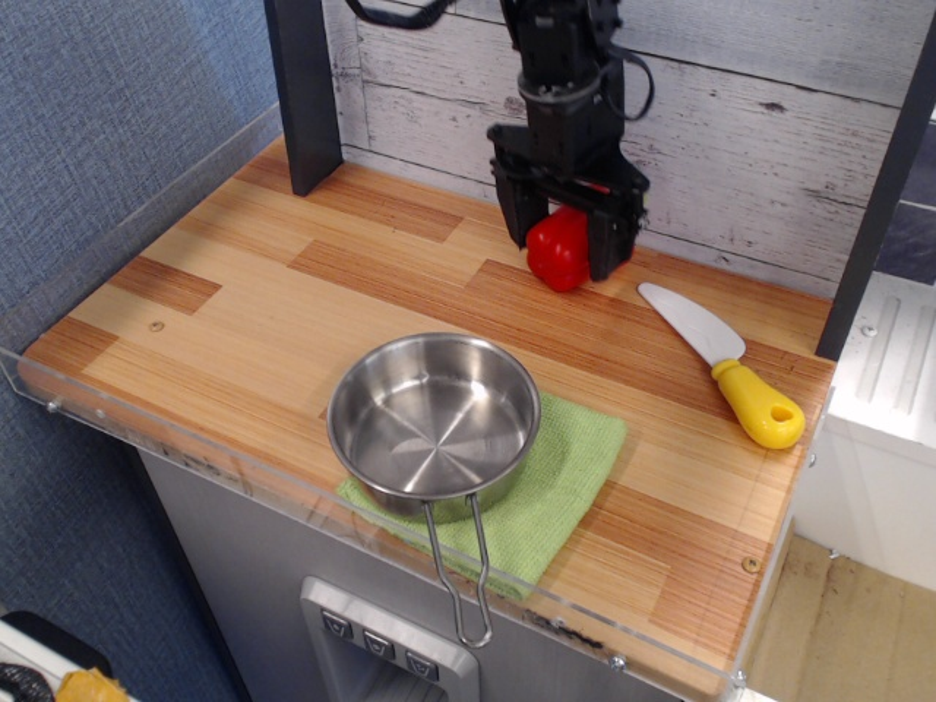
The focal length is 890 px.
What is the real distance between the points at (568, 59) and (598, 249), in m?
0.103
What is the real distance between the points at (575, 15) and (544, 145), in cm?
7.0
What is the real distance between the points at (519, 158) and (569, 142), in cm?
5.4
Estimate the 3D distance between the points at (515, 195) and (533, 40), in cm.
10.1
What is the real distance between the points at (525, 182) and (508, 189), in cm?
1.1
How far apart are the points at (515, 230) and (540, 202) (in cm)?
2.2
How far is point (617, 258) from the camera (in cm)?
48.9
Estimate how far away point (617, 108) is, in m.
0.457
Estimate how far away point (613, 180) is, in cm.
44.3
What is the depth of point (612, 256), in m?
0.469
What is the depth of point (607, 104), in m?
0.449
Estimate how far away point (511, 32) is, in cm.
42.0
